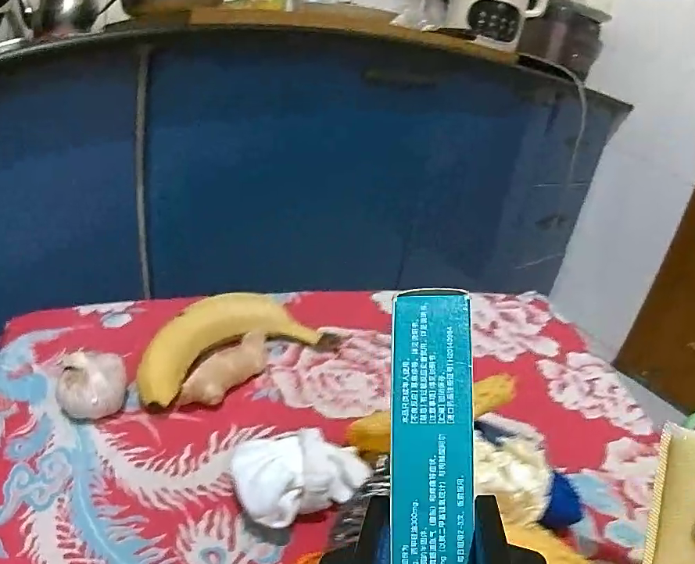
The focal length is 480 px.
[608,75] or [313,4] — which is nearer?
[313,4]

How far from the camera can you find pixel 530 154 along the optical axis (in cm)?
99.0

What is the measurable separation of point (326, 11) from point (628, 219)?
101.1 cm

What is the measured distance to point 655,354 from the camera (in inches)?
48.70

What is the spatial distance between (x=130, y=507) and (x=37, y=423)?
0.113 meters

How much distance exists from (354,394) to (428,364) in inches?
9.64

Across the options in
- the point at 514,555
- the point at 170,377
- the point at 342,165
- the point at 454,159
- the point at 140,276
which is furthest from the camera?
the point at 454,159

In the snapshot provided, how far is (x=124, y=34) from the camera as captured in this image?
390 mm

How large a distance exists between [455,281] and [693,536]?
0.911 metres

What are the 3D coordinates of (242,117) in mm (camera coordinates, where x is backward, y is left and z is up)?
(-550, 129, 200)

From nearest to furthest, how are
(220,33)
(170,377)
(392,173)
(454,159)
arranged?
(170,377) → (220,33) → (392,173) → (454,159)

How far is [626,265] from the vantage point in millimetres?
1275

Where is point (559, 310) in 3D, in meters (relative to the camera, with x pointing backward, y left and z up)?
(-1.481, -0.692, -0.078)

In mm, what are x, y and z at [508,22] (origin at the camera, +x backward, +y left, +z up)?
(-876, -301, 567)

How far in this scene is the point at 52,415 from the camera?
0.294 meters

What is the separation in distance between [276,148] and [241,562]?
1.633ft

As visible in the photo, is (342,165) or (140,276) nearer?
(140,276)

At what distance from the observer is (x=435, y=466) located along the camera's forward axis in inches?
3.81

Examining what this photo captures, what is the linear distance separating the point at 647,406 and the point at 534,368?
1116 mm

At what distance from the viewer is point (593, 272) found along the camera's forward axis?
1.363 metres

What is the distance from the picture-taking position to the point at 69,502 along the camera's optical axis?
0.772ft

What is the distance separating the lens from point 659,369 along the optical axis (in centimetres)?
123.6

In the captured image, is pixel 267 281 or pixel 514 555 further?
pixel 267 281
